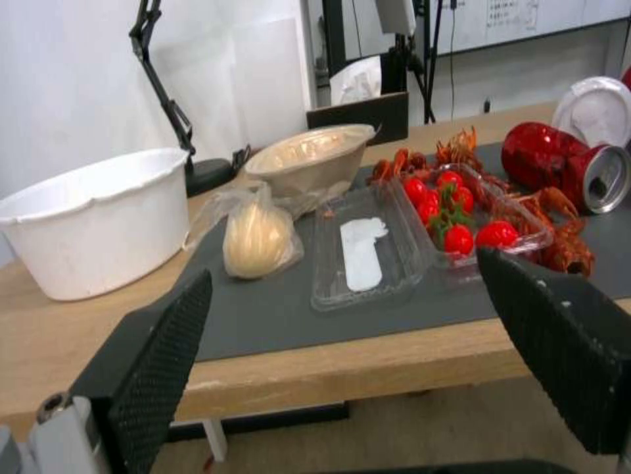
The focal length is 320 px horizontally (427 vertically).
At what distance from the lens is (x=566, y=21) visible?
2.332 m

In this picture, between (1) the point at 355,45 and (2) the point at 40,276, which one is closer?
(2) the point at 40,276

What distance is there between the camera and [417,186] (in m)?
0.412

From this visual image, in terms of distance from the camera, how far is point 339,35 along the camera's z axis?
89.6 cm

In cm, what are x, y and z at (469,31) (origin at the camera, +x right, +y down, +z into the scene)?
(113.6, -116.1, 232.5)

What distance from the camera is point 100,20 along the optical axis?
29.62 inches

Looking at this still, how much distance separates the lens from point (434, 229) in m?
0.344

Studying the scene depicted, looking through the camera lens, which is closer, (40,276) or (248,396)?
(248,396)

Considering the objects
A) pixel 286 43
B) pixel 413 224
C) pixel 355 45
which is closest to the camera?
pixel 413 224

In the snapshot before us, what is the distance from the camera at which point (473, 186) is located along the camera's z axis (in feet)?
1.276

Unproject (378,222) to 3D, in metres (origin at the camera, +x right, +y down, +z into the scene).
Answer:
(0.077, -0.019, 0.389)

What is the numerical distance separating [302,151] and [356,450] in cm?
82.4

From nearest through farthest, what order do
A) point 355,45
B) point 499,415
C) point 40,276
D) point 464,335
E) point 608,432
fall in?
point 608,432 < point 464,335 < point 40,276 < point 499,415 < point 355,45

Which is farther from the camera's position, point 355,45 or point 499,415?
point 355,45

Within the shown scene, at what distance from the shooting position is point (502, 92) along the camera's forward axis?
267.2 cm

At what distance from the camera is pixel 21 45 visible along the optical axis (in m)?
0.770

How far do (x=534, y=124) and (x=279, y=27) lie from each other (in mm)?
535

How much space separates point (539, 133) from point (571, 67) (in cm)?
303.8

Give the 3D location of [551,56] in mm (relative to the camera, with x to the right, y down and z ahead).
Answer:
(1928, -1139, 2579)

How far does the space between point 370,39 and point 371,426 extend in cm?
229.6

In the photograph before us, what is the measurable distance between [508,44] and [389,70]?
953mm

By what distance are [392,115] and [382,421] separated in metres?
0.785

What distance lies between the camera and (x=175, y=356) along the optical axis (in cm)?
9.3
